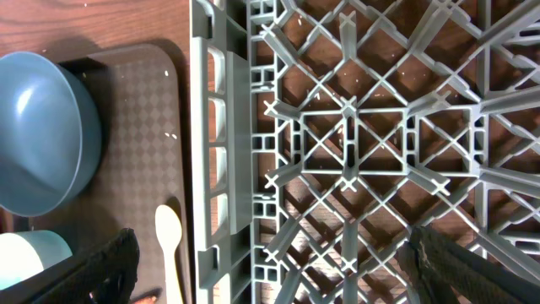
With respect to the fingers, the dark brown tray located at (128, 77) is located on the left.
For the arm to point straight at the dark brown tray located at (128, 77), its up/down shift in the gripper's own frame is 1.4 cm up.
The off-center distance of the light blue cup located at (49, 119) from the gripper centerline is 30.9 cm left.
The dark brown tray located at (128, 77) lies ahead of the gripper tips, along the gripper axis, by 27.3 cm.
